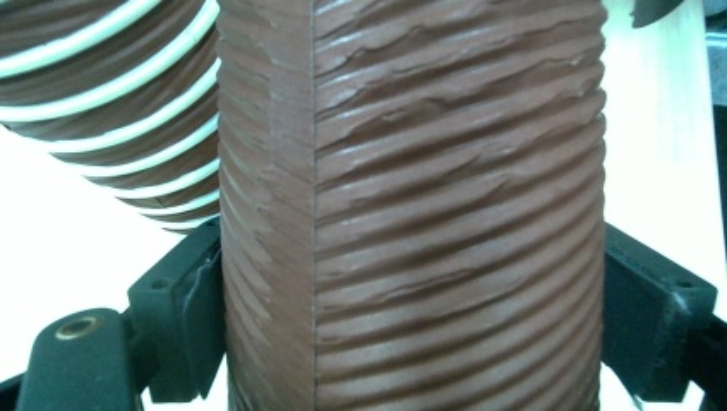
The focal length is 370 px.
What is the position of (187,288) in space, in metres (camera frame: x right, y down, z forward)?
(-0.033, 0.015, 0.069)

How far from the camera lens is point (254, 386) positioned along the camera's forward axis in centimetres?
6.4

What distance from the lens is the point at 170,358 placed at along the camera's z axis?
2.68 inches

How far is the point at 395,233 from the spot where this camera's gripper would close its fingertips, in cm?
6.3

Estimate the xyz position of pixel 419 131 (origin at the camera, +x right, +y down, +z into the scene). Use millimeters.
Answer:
(7, -10, 49)

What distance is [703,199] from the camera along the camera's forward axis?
0.15 meters

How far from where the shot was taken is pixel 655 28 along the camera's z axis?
0.20 meters

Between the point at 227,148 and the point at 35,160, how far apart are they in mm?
222

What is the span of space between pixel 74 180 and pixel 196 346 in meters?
0.18

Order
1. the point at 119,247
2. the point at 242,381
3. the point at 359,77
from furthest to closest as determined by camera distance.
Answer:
the point at 119,247 > the point at 242,381 > the point at 359,77

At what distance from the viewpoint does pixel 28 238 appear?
0.609 feet

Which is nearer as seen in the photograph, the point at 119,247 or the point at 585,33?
the point at 585,33

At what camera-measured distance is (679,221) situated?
0.488 ft

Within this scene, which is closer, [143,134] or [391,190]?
[391,190]

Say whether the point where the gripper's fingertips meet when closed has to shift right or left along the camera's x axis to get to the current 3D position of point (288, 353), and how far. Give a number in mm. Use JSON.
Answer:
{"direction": "left", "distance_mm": 21}

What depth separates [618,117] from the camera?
17.5 cm

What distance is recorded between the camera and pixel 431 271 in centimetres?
5.1

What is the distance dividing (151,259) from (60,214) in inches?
2.56

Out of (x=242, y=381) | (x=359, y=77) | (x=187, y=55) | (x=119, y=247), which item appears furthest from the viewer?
(x=119, y=247)

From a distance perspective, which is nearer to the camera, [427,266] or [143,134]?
[427,266]

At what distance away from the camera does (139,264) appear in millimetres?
170

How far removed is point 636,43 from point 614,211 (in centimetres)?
10.6

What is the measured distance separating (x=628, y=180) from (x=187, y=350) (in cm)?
17.6

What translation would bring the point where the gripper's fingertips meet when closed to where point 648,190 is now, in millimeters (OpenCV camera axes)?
(111, -14, 42)

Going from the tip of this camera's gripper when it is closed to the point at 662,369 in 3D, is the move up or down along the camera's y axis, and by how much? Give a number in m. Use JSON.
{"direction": "down", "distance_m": 0.021}

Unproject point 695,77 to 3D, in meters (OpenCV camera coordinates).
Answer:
(0.164, -0.063, 0.183)

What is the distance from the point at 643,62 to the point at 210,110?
0.692 ft
